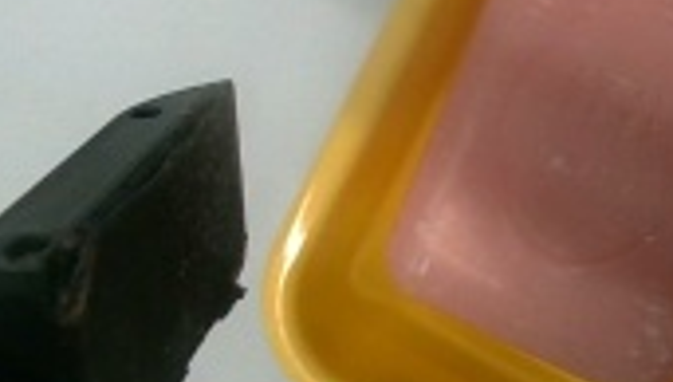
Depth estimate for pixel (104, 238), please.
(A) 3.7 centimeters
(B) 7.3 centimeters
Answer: B
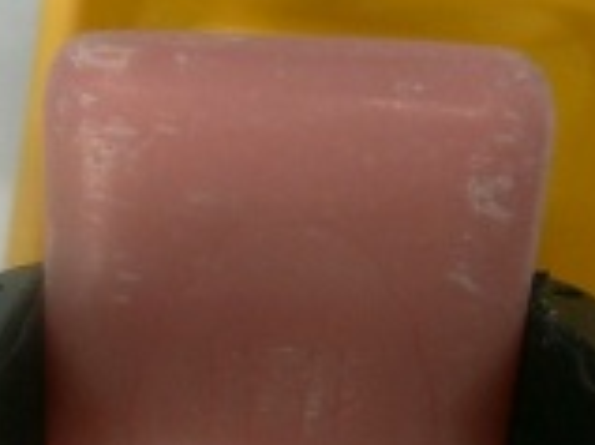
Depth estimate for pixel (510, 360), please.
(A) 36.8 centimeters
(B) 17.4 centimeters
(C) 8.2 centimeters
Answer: C
